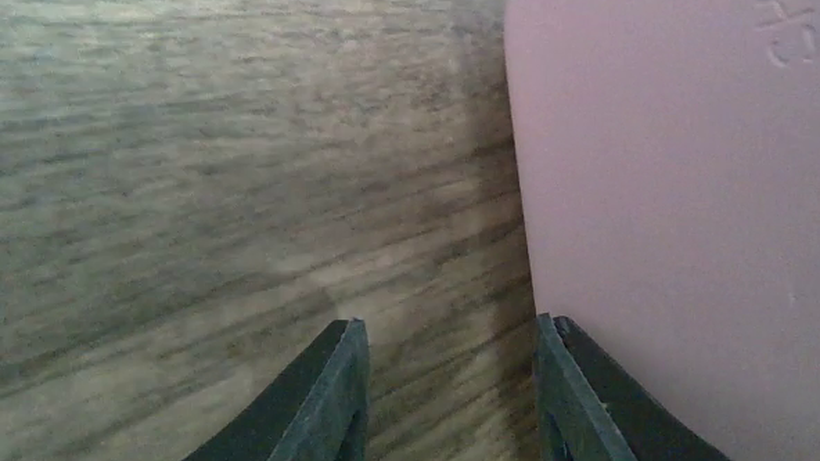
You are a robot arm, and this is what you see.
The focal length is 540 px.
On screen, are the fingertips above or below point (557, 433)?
Above.
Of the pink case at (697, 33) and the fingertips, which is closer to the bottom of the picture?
The fingertips.
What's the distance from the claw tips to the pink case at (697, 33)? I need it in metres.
0.064m.
